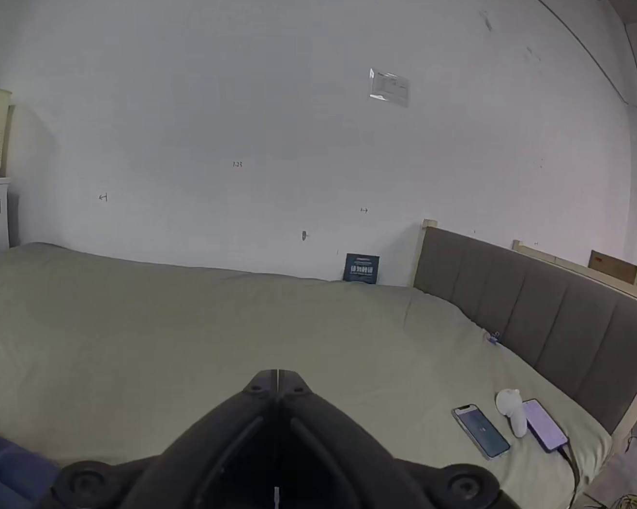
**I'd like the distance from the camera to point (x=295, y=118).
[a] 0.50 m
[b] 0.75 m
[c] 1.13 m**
[c] 1.13 m

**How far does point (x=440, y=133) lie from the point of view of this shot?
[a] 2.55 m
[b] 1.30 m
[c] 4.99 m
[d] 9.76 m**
[b] 1.30 m

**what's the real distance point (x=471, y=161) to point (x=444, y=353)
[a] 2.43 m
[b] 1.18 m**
[b] 1.18 m

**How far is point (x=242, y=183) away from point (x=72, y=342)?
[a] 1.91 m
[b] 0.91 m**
[b] 0.91 m

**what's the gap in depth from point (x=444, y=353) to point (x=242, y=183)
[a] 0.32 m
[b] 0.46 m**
[b] 0.46 m

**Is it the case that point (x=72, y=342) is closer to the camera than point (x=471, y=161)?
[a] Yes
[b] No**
[a] Yes

